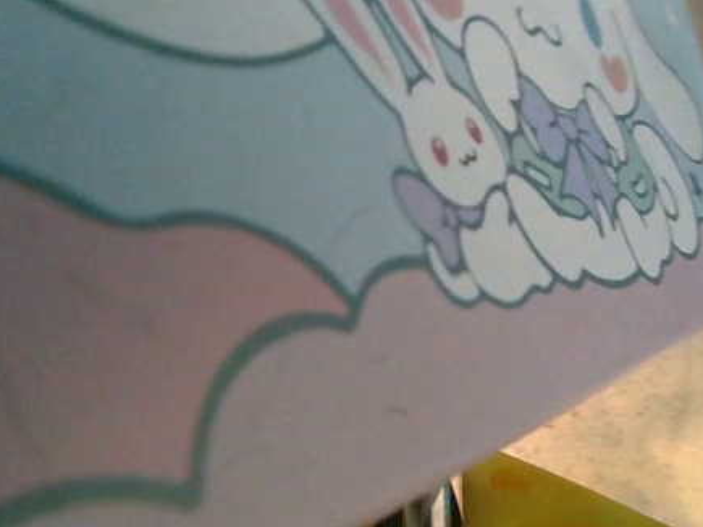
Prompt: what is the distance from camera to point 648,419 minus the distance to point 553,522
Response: 211 mm

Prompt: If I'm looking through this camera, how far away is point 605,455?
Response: 240 mm

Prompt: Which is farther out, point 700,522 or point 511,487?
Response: point 700,522

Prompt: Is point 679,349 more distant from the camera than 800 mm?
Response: nope

